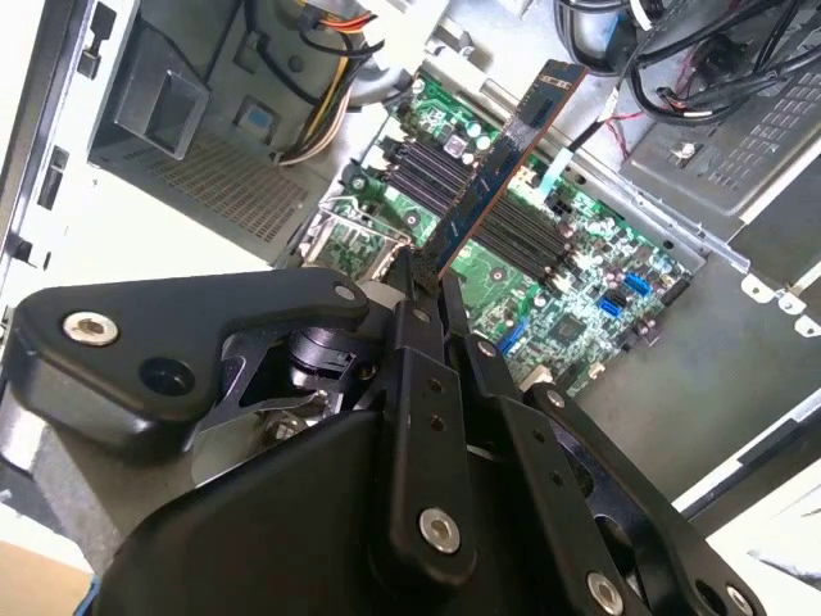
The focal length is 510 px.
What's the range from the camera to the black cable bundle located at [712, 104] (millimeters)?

253 mm

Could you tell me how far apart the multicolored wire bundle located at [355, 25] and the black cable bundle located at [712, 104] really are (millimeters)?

188 mm

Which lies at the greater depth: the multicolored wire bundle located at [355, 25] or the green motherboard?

the green motherboard

